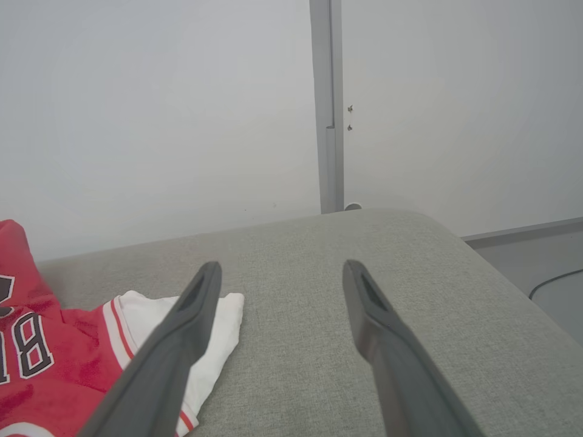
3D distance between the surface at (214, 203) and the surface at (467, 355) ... 51.4 centimeters
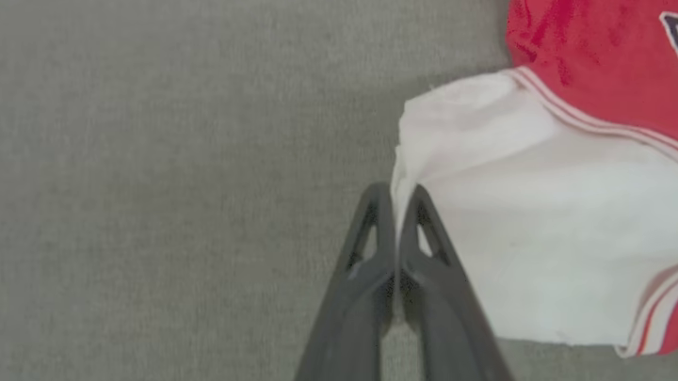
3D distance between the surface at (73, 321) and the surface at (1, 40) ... 16.8 centimeters
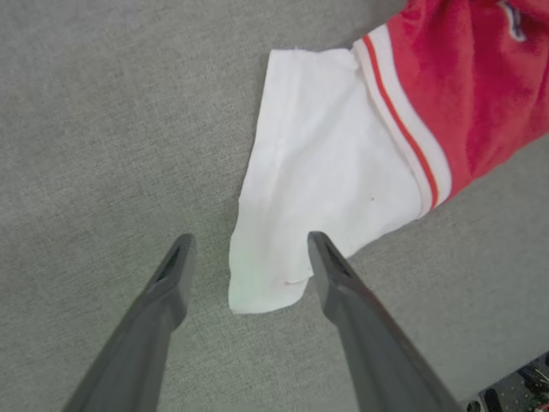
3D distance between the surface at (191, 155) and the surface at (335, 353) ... 14.6 centimeters
